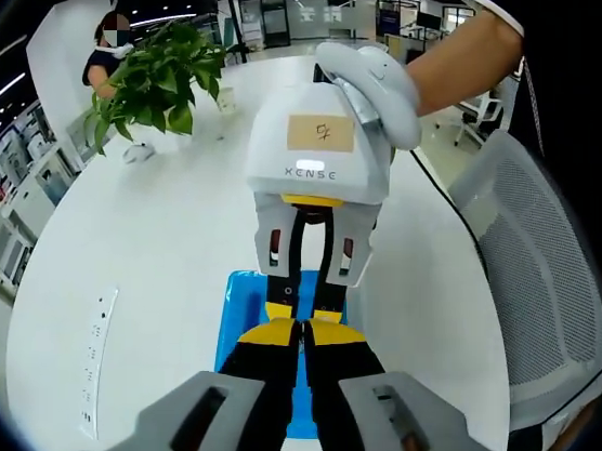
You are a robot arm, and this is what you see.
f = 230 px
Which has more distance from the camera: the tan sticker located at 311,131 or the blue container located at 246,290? the blue container
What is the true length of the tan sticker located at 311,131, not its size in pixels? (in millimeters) 25 mm
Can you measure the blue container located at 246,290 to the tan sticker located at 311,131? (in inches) 8.4 in
